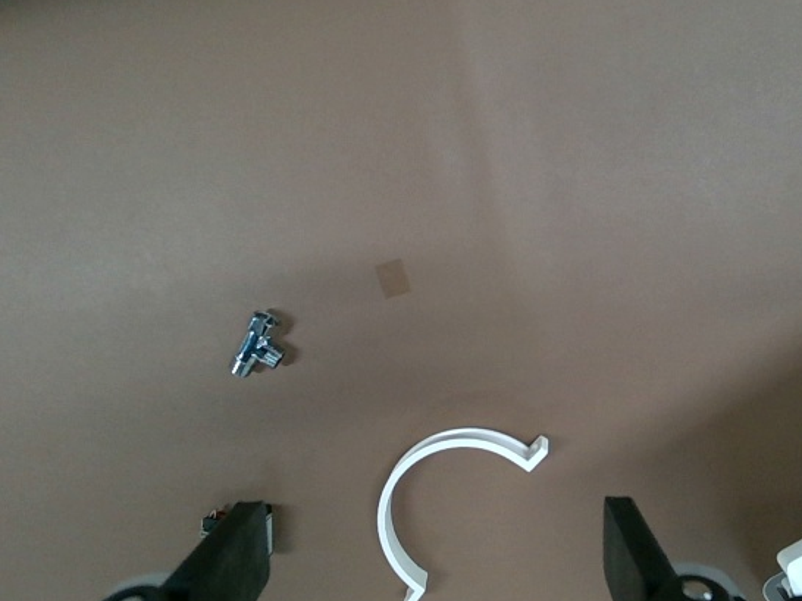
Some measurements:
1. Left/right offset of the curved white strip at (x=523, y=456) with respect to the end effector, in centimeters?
5.2 cm to the right
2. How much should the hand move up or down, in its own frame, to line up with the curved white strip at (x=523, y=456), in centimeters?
10.5 cm down
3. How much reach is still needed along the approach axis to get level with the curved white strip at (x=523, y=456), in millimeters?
about 316 mm
